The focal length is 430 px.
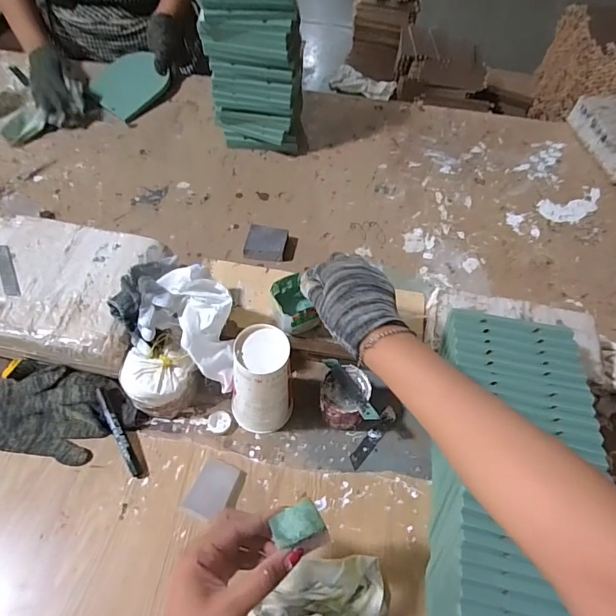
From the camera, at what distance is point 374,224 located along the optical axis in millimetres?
809

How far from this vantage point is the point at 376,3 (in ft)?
7.237

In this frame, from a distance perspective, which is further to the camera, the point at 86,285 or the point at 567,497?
the point at 86,285

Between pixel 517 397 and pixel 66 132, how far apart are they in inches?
38.11

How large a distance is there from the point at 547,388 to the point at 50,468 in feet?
2.018

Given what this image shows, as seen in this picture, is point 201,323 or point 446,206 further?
point 446,206

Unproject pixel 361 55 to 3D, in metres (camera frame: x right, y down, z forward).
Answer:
(0.279, -1.317, 2.241)

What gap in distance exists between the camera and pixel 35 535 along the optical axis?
20.11 inches

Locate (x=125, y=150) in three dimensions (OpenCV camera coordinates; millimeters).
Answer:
(-376, -324, 884)

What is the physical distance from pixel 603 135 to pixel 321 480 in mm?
908

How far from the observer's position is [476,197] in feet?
2.808

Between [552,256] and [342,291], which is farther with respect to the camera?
[552,256]

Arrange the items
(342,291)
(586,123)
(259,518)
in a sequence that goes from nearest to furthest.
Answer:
(259,518) → (342,291) → (586,123)

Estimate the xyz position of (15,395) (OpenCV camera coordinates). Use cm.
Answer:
(-41.2, 12.3, 60.3)

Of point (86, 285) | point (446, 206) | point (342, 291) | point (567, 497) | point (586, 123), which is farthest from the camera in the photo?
point (586, 123)

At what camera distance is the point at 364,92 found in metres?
1.936

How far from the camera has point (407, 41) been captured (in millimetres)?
2023

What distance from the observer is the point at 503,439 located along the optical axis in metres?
0.302

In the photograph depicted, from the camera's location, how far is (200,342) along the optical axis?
1.697ft

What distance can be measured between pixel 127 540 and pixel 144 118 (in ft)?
2.685

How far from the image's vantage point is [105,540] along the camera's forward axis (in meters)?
0.511

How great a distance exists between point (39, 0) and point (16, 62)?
0.148 metres

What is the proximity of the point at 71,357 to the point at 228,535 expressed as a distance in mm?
348
